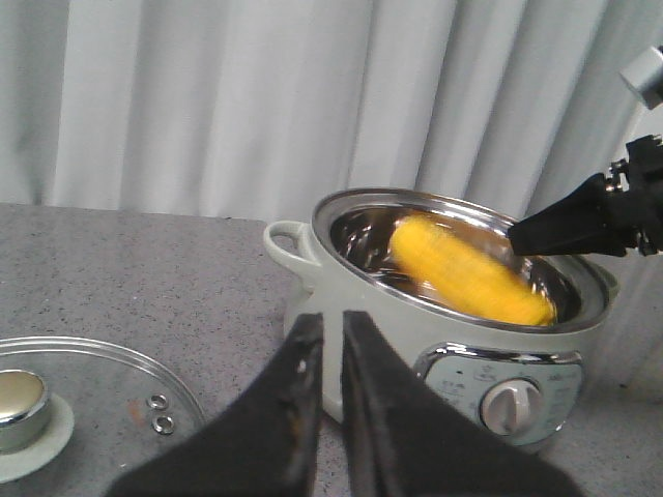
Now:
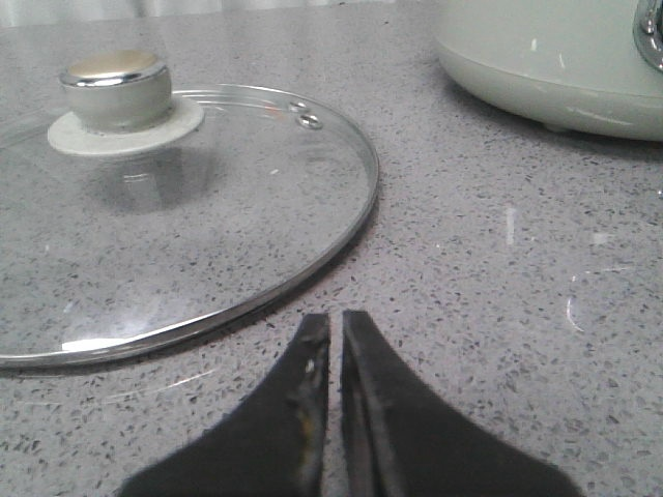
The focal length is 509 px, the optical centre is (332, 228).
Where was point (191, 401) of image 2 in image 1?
out of view
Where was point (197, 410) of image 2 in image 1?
out of view
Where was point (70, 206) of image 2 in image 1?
out of view
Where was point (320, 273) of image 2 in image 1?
out of view
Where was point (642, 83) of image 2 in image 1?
hidden
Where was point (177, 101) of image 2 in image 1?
[53, 409]
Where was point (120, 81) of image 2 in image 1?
[7, 420]
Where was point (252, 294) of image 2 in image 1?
out of view
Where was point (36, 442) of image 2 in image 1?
out of view
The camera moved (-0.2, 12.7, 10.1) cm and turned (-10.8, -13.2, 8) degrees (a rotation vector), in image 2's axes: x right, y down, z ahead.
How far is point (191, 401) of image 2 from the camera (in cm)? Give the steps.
In image 1: out of view, so can't triangulate
Estimated depth ≈ 15.8 cm
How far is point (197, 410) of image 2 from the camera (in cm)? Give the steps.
In image 1: out of view, so can't triangulate
Estimated depth ≈ 15.5 cm
